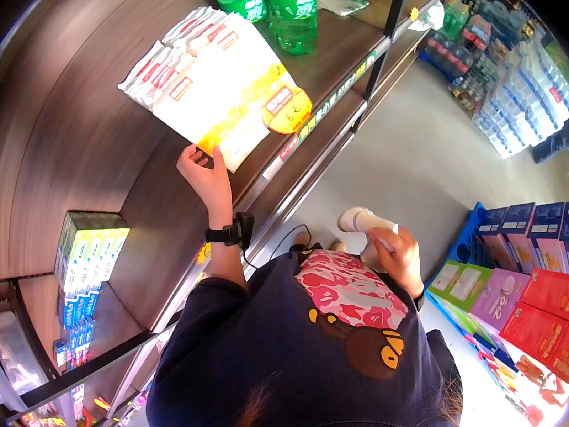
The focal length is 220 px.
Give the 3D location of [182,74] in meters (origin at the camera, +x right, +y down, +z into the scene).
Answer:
(-0.179, -0.252, 0.302)

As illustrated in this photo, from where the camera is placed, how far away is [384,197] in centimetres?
124.9

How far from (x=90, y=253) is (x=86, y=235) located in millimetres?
68

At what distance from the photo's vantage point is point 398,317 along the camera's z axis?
8.53 inches

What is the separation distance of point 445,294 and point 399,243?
999 mm

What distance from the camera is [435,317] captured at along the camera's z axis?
3.718ft

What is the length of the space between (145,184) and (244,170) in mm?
291

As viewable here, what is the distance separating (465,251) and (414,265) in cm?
125.8

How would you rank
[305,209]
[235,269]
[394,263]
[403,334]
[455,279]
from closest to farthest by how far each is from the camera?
[403,334]
[394,263]
[235,269]
[455,279]
[305,209]

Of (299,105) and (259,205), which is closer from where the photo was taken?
(299,105)

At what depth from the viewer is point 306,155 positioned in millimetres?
949

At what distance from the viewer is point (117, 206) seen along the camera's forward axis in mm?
506

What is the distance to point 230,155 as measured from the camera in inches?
17.63

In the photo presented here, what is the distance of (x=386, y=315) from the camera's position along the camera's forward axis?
0.725ft

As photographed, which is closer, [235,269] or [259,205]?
[235,269]

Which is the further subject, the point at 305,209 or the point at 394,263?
the point at 305,209

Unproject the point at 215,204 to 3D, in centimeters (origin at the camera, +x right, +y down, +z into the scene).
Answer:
(-11.9, -1.6, 36.8)

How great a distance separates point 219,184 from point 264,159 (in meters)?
0.147

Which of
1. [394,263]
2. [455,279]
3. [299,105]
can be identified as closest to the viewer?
[394,263]

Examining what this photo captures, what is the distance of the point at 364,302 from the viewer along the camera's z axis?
237 millimetres

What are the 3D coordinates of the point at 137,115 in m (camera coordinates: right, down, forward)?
(-0.346, -0.242, 0.396)

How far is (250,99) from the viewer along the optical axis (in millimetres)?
406

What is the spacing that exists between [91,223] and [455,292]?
4.887 ft
